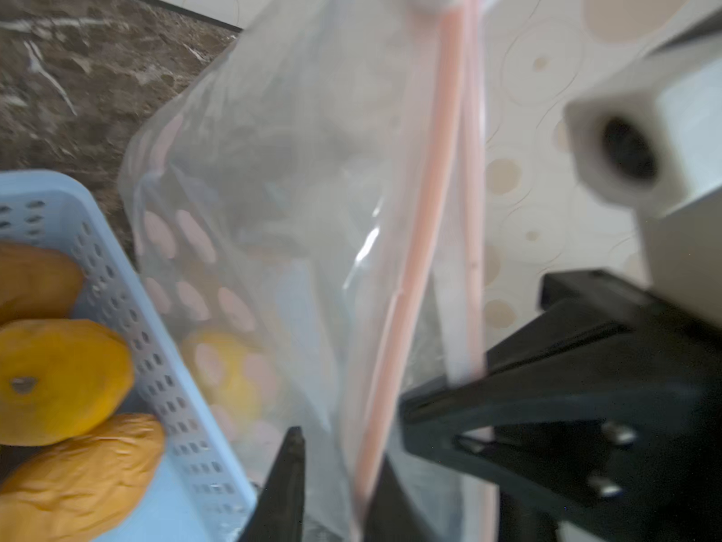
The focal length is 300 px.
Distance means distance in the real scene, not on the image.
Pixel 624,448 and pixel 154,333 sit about 8.4 inches from each other.
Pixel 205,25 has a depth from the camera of 16.8 inches.
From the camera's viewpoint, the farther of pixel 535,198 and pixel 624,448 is pixel 535,198.
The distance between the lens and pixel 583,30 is 18.3 inches.
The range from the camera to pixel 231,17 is 19.4 inches.
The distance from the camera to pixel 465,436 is 4.6 inches.
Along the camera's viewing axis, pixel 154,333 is 6.7 inches out.
